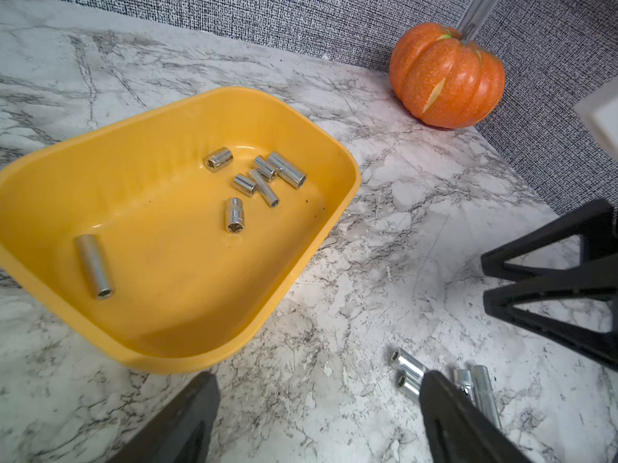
### Identify the one closer to the camera: point (362,267) or point (106,185).
Of point (362,267) and point (106,185), the one in front from the camera's view is point (106,185).

### camera to point (165,79) distance pls
The camera is separated from point (165,79) by 315 mm.

### Point (489,196) farther than point (305,401) by?
Depth-wise, point (489,196) exceeds point (305,401) by 253 mm.

### camera to point (36,448) distance pls
The z-distance from the camera to point (36,448) is 130 mm.

### What's the distance from my viewpoint to point (369,311)?
In camera coordinates, point (369,311) has a depth of 235 mm.

